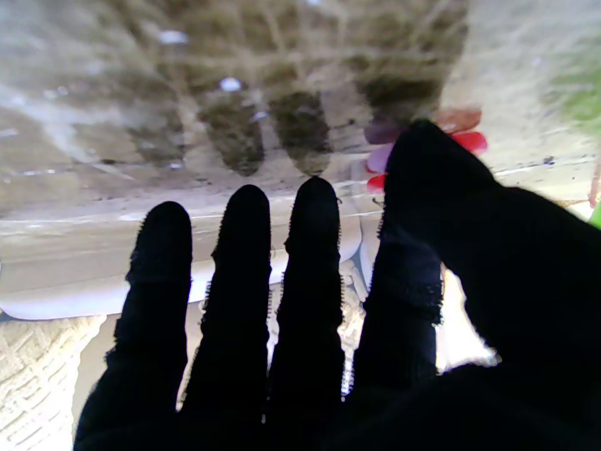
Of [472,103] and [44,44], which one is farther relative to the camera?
[472,103]

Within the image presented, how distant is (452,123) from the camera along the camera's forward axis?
0.09 meters

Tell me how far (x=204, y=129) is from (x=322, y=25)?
0.119 ft

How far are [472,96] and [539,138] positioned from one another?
0.06m

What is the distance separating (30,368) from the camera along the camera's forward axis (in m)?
0.41

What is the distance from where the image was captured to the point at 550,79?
0.07 meters

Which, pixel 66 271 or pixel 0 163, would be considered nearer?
pixel 0 163

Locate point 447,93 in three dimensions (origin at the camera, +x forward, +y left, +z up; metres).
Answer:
(0.070, -0.029, 0.026)

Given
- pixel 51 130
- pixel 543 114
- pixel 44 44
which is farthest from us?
pixel 543 114

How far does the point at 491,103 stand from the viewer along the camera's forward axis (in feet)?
0.26

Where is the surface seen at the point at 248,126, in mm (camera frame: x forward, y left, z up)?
(73, 11, 21)

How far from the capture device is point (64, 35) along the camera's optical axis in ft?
0.13

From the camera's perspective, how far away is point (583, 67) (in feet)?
0.22

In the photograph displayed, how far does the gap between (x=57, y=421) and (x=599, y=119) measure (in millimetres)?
552

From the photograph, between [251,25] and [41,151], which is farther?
[41,151]

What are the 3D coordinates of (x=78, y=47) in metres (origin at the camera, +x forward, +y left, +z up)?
(0.042, 0.028, 0.023)

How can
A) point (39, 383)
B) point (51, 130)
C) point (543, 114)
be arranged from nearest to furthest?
point (51, 130) < point (543, 114) < point (39, 383)

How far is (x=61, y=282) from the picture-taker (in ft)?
1.49

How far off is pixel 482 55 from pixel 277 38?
3.5 cm

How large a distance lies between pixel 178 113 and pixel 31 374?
50.9 cm

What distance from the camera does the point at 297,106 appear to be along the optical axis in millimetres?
67

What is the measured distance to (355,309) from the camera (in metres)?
0.46

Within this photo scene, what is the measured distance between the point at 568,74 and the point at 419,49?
1.46 inches
